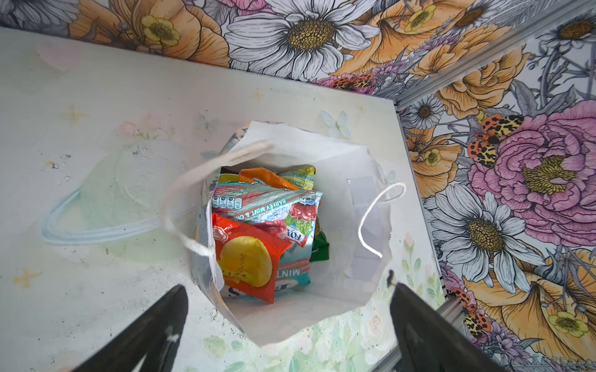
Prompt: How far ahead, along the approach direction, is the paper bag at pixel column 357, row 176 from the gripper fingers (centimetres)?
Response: 18.2 centimetres

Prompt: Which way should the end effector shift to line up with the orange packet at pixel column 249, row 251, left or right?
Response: Left

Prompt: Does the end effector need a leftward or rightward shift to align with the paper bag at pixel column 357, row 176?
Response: Right

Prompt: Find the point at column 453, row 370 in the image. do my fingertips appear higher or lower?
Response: Higher

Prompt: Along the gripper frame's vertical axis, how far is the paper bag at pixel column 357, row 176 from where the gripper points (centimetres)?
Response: Down: 2.9 centimetres

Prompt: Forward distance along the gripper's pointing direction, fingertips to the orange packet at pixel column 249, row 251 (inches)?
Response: 4.1 inches

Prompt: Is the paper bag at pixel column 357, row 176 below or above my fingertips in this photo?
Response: Above

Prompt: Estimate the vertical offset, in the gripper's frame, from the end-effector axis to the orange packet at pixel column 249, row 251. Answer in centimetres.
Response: Down: 7.4 centimetres

